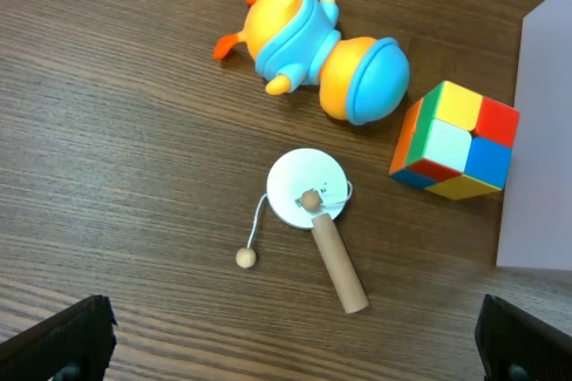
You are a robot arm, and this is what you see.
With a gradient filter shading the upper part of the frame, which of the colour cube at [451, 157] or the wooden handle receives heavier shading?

the colour cube

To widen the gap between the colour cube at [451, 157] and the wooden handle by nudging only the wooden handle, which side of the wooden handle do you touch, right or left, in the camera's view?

right

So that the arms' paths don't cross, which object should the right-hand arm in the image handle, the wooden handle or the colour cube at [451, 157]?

the colour cube

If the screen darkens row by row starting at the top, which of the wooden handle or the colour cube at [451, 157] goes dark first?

the colour cube

